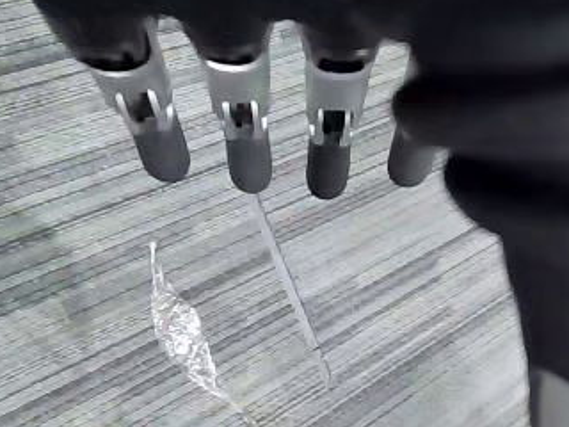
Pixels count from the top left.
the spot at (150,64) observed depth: 13 cm
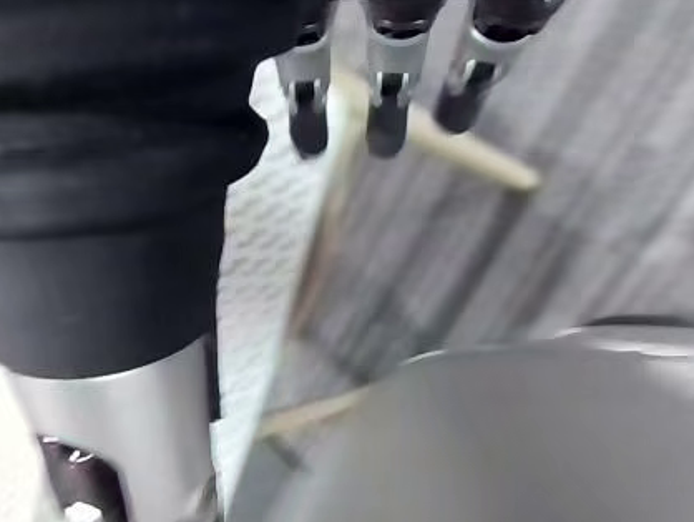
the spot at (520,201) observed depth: 61 cm
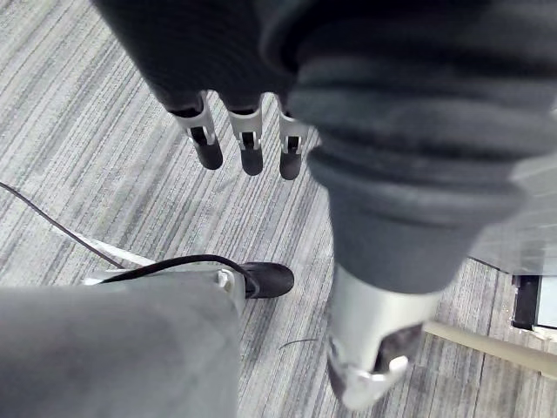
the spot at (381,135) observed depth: 6 cm
